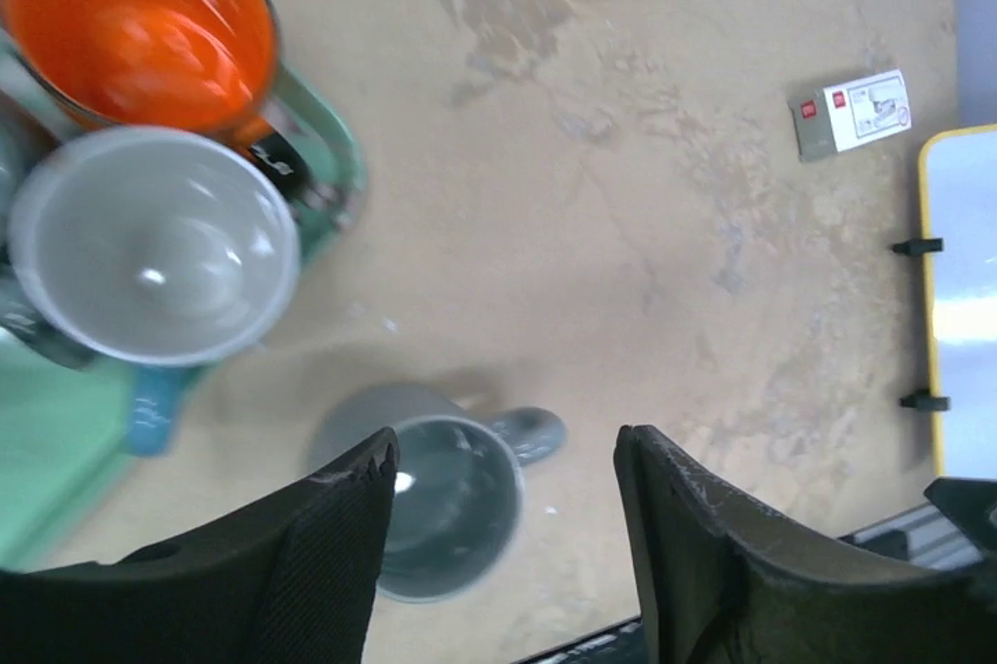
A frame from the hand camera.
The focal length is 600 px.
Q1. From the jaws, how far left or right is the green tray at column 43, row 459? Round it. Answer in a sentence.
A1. Taken left-right from the claw, the green tray is located 9 in left.

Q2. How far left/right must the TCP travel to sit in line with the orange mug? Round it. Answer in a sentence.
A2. The side-to-side move that centers the gripper on the orange mug is 6 in left.

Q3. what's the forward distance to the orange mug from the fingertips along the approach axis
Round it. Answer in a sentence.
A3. Along the tool axis, the orange mug sits beyond the tool tip by 6 in.

